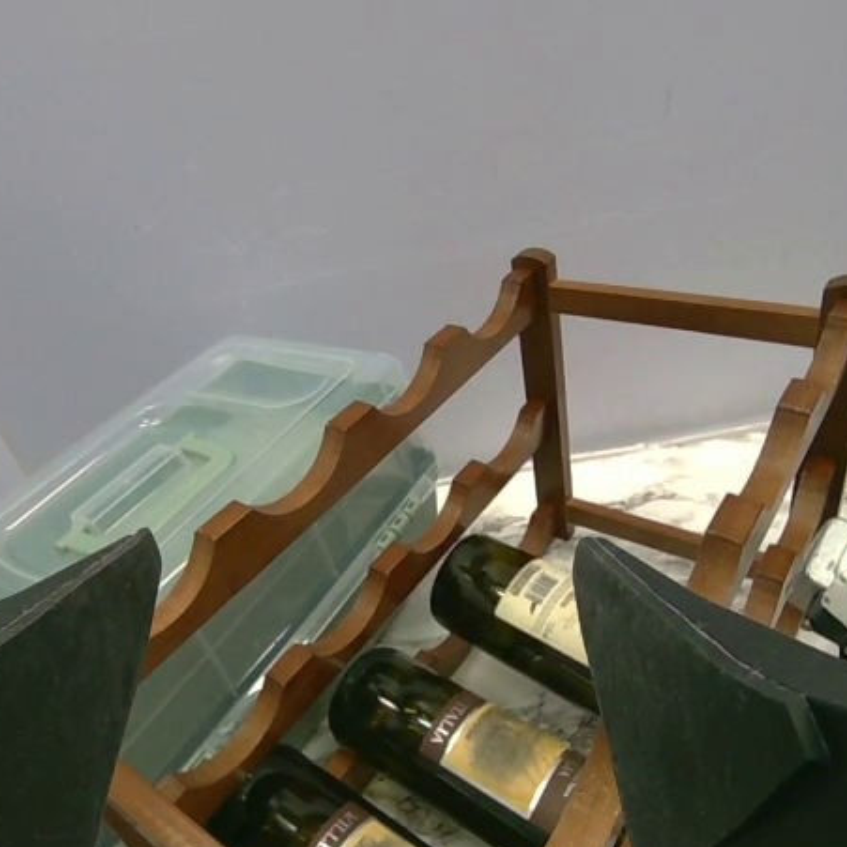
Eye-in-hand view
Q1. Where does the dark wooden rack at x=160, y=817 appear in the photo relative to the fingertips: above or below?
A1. below

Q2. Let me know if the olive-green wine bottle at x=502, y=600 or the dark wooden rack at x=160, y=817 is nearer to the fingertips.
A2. the dark wooden rack

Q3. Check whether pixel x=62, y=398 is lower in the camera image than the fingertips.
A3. no

